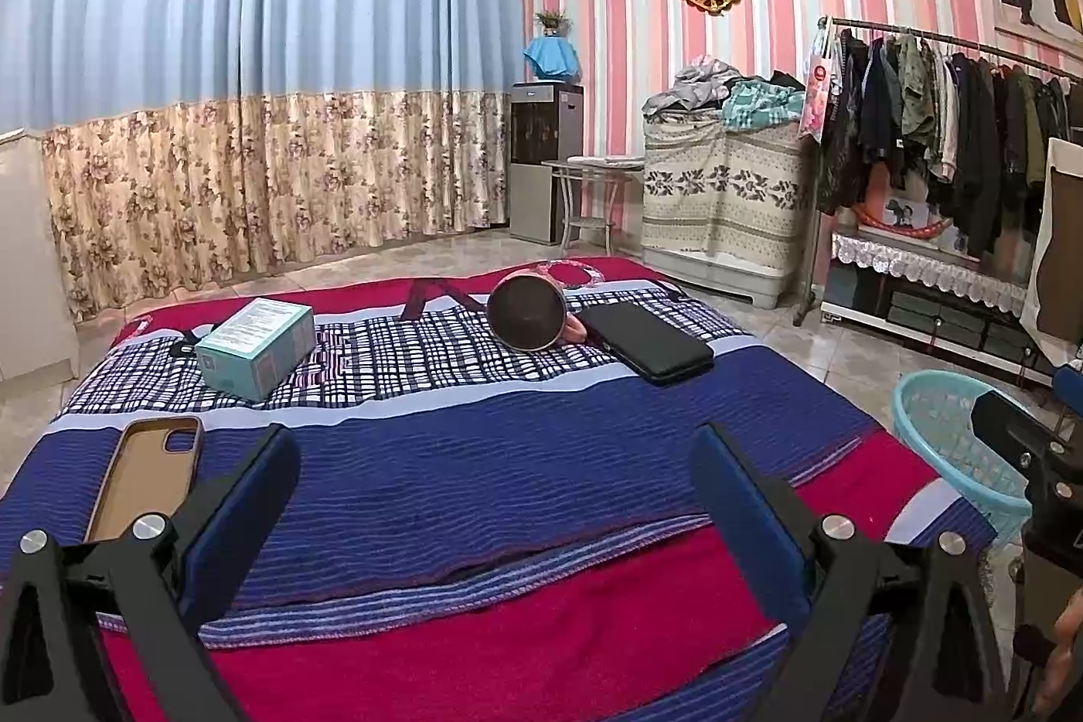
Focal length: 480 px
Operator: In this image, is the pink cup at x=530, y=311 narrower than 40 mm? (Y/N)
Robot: N
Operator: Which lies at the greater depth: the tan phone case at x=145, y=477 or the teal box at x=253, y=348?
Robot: The teal box
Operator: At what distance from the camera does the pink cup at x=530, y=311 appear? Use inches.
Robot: 18 in
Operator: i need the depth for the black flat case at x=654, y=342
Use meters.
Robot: 0.45 m
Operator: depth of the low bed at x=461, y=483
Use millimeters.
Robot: 294 mm
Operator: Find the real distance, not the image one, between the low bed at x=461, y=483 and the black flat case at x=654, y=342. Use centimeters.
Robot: 25 cm
